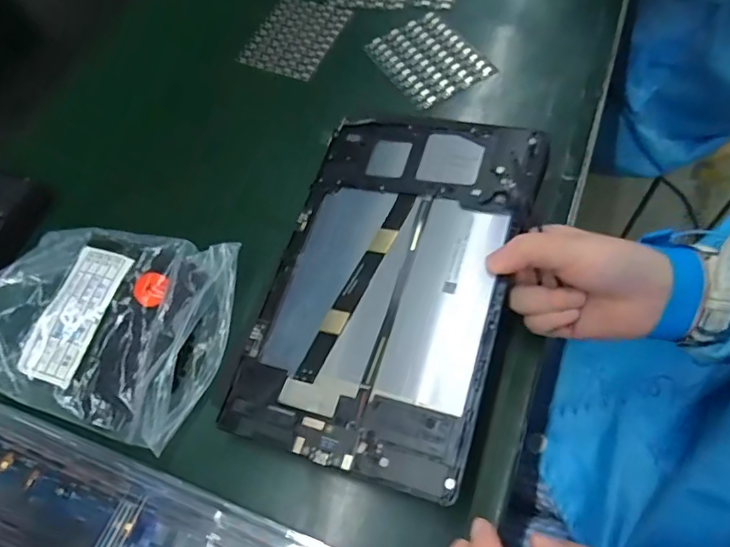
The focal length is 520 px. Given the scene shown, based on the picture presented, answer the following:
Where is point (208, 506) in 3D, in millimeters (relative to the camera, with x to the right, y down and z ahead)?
(-91, 135, 302)

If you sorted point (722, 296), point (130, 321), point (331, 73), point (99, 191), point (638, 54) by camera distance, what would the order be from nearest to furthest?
point (722, 296) < point (130, 321) < point (331, 73) < point (638, 54) < point (99, 191)

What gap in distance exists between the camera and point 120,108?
1.984 feet

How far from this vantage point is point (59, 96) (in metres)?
0.61

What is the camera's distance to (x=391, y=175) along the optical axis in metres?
0.36

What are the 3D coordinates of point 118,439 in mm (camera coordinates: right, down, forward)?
(-162, 109, 343)

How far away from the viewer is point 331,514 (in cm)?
31.5

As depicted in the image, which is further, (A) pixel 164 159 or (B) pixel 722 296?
(A) pixel 164 159

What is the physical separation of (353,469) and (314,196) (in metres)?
0.19

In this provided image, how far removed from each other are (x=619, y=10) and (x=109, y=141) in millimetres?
566

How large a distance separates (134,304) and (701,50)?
633 millimetres

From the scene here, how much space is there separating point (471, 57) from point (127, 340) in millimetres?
373

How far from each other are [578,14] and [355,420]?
1.417 ft

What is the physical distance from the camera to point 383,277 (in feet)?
1.09

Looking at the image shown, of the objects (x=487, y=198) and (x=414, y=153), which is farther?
(x=414, y=153)

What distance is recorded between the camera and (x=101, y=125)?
0.61 m

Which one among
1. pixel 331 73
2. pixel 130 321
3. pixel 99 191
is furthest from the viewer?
pixel 99 191

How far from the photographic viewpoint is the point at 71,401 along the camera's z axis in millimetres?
347

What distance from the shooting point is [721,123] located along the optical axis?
662 mm

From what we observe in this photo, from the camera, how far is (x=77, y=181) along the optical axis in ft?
2.12

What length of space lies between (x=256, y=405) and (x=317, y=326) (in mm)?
60

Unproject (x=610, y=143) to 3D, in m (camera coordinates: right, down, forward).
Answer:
(0.331, -0.175, 0.702)

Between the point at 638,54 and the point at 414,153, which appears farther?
the point at 638,54
